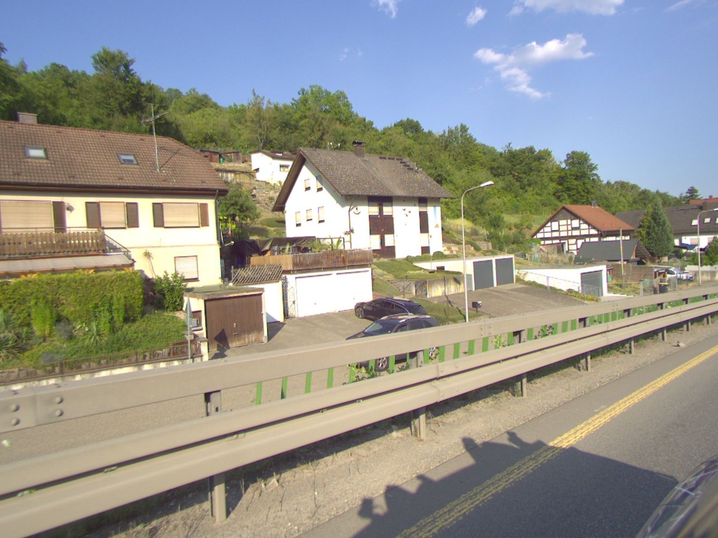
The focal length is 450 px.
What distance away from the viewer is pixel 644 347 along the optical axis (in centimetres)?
865

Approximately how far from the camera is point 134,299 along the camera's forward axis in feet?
59.1

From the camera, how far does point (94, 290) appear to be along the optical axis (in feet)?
55.9

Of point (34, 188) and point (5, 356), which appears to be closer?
point (5, 356)

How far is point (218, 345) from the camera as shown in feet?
63.5

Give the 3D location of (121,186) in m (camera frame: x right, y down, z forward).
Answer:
(-11.32, -3.79, 20.83)

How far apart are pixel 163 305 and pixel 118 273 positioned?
3118mm

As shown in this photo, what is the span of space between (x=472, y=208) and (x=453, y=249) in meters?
30.8

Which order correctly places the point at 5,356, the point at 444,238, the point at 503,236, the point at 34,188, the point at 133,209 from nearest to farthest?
the point at 5,356 < the point at 34,188 < the point at 133,209 < the point at 444,238 < the point at 503,236

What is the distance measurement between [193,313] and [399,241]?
26.2 m

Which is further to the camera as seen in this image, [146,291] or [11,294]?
[146,291]

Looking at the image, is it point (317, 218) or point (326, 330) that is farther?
point (317, 218)

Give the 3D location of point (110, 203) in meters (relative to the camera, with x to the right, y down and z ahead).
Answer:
(-11.98, -3.07, 21.05)

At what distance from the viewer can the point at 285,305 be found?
27.2 m

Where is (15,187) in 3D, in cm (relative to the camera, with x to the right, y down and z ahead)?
(-1476, -340, 1842)

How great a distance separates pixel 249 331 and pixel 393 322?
264 inches

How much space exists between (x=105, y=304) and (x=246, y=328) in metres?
5.87

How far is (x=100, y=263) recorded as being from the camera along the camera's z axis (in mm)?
17983

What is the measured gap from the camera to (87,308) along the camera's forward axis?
55.6ft

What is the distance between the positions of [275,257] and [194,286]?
227 inches

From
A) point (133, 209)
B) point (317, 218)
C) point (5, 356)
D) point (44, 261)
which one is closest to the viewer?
point (5, 356)

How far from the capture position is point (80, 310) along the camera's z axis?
16854 mm

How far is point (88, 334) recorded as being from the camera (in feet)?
53.7
